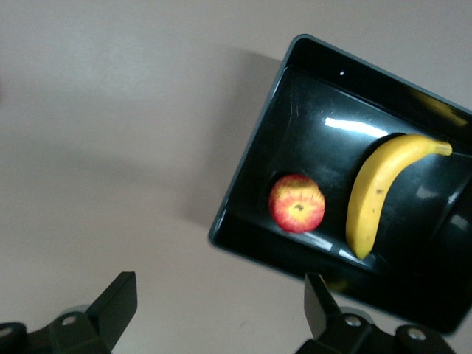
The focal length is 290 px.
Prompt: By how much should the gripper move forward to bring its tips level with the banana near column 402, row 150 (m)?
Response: Ignoring sideways offset, the banana is ahead of the fingertips along the tool axis by 0.202 meters.

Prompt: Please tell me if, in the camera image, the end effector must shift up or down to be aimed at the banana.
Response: As shown by the wrist cam, the gripper reaches the banana in aim by moving up.

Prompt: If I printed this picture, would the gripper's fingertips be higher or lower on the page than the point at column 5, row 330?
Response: In the picture, the gripper's fingertips appear higher than the point at column 5, row 330.

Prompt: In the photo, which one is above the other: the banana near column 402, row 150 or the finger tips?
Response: In the photo, the banana near column 402, row 150 is above the finger tips.

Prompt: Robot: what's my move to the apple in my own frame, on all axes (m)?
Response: Getting the fingertips onto the apple requires moving 0.079 meters right, 0.026 meters up and 0.180 meters forward.

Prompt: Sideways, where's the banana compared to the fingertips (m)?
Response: The lateral move that lines the hand up with the banana is 0.217 meters right.

